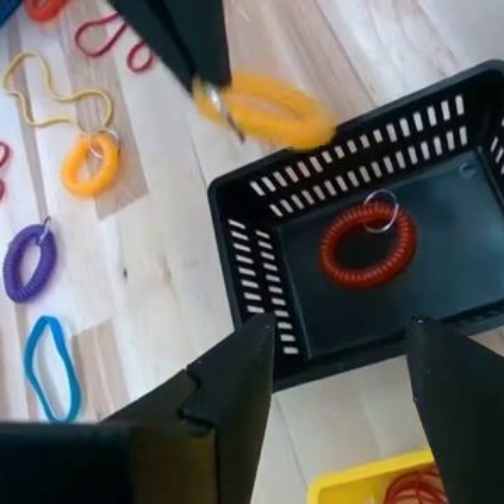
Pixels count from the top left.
> Sharing only one half of the picture, left or right, which half would mostly show the red coil seen at <370, 214>?
a. left b. right
b. right
> Without any mirroring error, which side of the gripper does the purple coil seen at <37, 235> show up on in the camera image, left or right?
a. right b. left
b. left
> Slicing the image top to bottom at a point between the purple coil seen at <37, 235> and the red coil seen at <370, 214>, would the red coil seen at <370, 214> be in the right or left half?
a. left b. right
b. right
> If this photo were mirrored left to right, would the part of the black slotted plastic bin seen at <451, 147> end up on the left half?
a. yes b. no
a. yes
